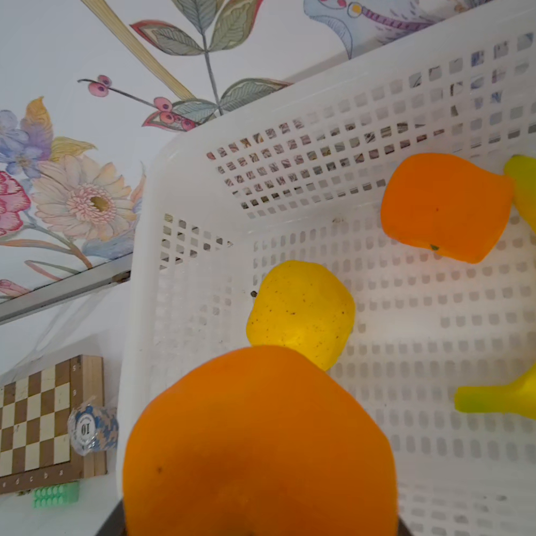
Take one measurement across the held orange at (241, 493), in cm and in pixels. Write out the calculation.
True size ≈ 5.7 cm
Edges: (123, 493), (397, 493)
Size in the image = 397 - 123 = 274 px
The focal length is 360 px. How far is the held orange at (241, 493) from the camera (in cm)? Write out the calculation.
Distance = focal length · true size / size in the image = 360 · 5.7 / 274 = 7.5 cm
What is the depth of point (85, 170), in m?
0.334
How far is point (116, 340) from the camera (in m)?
0.417
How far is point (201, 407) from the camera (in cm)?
8.0
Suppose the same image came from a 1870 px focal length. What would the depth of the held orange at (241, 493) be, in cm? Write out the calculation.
Distance = focal length · true size / size in the image = 1870 · 5.7 / 274 = 38.9 cm
